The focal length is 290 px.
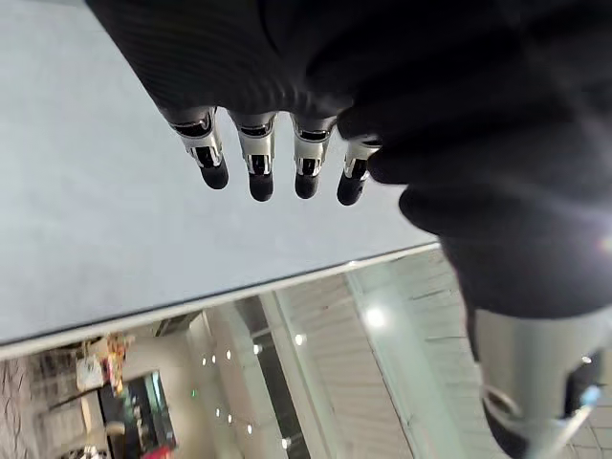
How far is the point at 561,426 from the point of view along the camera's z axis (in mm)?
101

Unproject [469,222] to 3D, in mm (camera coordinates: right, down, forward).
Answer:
(36, -4, 67)

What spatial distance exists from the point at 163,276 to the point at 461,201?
42.9 centimetres

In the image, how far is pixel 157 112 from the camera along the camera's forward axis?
1.685 feet

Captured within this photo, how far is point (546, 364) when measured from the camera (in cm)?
8.3

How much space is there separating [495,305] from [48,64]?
66.4 centimetres

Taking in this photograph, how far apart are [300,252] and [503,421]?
1.512 ft

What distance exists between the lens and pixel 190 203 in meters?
0.48

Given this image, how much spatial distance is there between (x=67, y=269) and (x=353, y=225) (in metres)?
0.51

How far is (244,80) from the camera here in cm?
7.8

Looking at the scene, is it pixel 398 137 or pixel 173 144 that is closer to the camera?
pixel 398 137

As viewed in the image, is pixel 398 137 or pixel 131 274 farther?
pixel 131 274

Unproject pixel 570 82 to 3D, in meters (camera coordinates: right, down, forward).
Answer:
(0.042, -0.025, 0.047)

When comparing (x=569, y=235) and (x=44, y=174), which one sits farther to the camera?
(x=44, y=174)

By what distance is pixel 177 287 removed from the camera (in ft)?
1.36

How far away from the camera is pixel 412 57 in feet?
0.18

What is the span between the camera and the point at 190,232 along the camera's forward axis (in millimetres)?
458

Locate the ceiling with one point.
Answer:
(286, 316)
